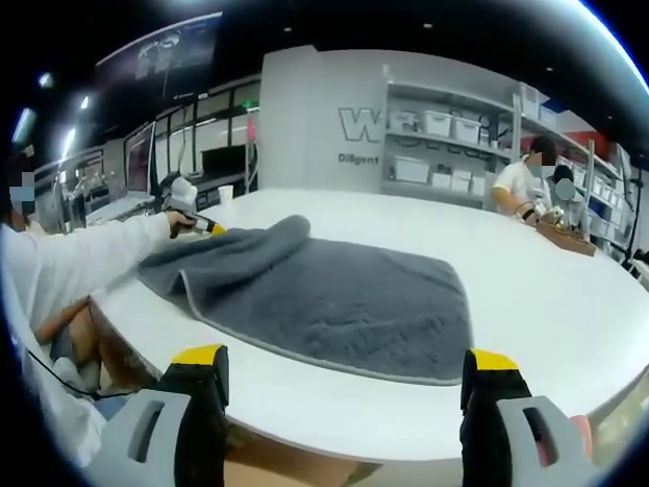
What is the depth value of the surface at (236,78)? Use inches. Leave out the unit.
110.3
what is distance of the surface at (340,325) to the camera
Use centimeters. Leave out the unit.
26.6
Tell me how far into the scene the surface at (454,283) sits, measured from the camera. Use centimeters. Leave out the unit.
34.9
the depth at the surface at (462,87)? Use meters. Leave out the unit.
1.908
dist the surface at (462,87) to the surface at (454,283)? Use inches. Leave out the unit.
120.6
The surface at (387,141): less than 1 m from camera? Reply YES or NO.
NO.
